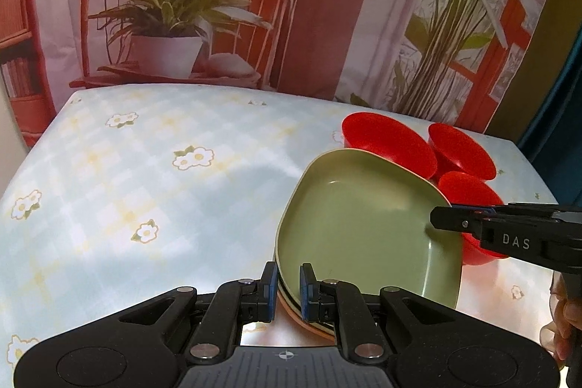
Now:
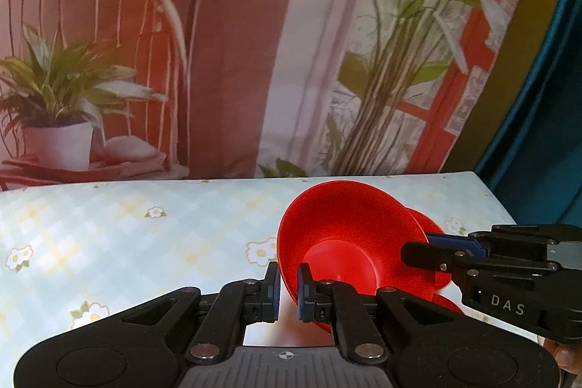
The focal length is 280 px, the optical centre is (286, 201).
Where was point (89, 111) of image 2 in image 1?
[203, 27]
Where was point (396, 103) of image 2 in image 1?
[449, 62]
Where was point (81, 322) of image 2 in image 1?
[184, 160]
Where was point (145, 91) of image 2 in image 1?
[256, 18]
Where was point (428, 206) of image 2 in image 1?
hidden
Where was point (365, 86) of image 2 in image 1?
[425, 43]
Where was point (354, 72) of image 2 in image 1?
[418, 31]
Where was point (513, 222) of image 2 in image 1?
[543, 188]
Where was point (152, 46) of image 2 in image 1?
out of view
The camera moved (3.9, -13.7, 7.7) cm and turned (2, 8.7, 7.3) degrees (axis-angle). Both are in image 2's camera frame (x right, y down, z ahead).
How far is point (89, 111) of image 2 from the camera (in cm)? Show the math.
Same point in image 1: (203, 27)
Lens distortion: too large to triangulate
Estimated depth: about 31.3 cm
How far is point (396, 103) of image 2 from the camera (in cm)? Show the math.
Same point in image 1: (449, 62)
Lens distortion: too large to triangulate
Estimated depth: about 41.6 cm
